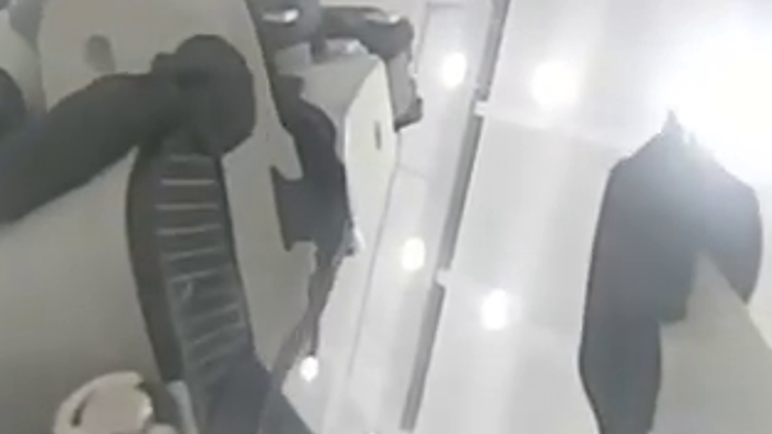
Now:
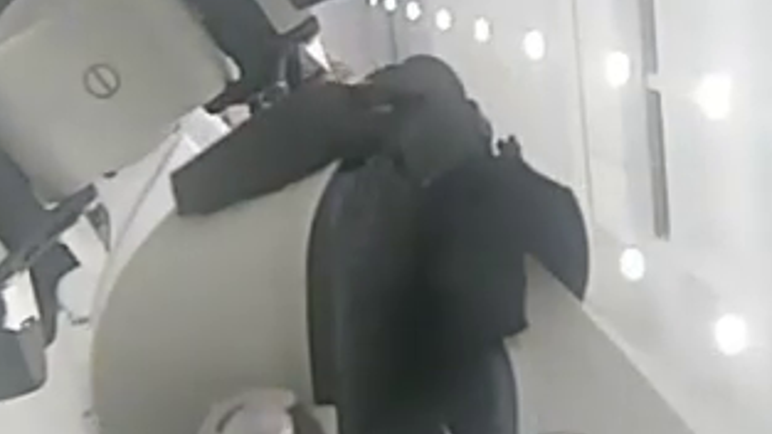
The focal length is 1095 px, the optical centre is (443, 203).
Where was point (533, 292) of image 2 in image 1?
moved
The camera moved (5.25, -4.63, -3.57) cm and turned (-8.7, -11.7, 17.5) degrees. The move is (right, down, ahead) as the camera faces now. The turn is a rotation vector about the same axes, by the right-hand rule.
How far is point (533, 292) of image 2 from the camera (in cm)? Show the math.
Same point in image 1: it moved, so can't triangulate
Depth ≈ 12.4 cm
